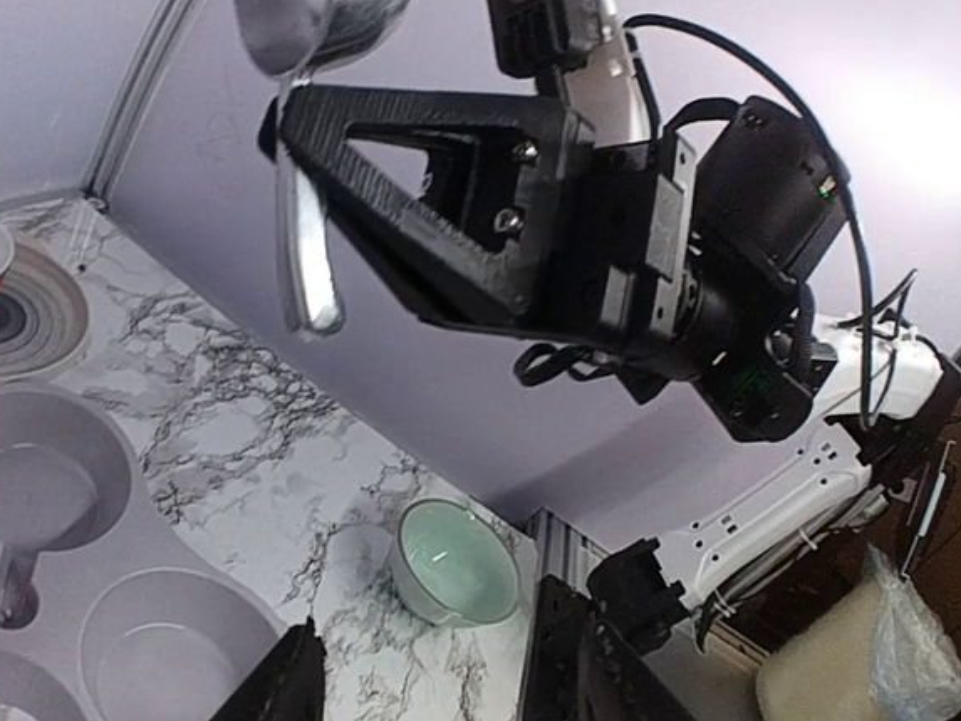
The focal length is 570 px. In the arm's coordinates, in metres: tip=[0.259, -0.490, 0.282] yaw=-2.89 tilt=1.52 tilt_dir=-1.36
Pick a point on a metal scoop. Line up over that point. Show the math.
Metal scoop: at (317, 2)
Going straight down, the gripper lands: below the picture
Offset right in the picture ≈ -0.088 m
Offset up in the picture ≈ 0.080 m
Picture right, in the arm's axes = (cos(yaw), sin(yaw)) = (cos(-2.89), sin(-2.89)) = (-0.969, -0.249)
Picture up, in the arm's axes = (-sin(yaw), cos(yaw)) = (0.249, -0.969)
Move = offset right · picture right + offset up · picture up = -0.088 · (-0.969, -0.249) + 0.080 · (0.249, -0.969) = (0.105, -0.056) m
New position = tip + move = (0.259, -0.490) + (0.105, -0.056) = (0.364, -0.546) m
Distance to move = √(0.105² + (-0.056)²) = 0.119 m
Lined up before the move (within 0.02 m)? 0.119 ≥ 0.02, so no
